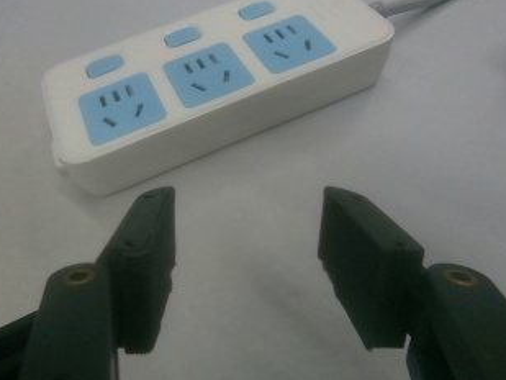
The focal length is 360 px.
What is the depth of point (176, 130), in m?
0.153
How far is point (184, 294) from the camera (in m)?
0.143
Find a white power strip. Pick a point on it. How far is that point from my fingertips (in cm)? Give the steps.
Where the fingertips would meet: at (245, 217), depth ≈ 11.2 cm
White power strip: at (176, 92), depth ≈ 16.0 cm
Ahead = object depth − fingertip depth = 16.0 − 11.2 = 4.8 cm
Right of the fingertips ≈ -2.7 cm
Down from the fingertips ≈ -5.3 cm
Straight-line distance = √(ahead² + right² + down²) = √(4.8² + (-2.7)² + (-5.3)²) = 7.6 cm
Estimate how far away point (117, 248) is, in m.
0.072
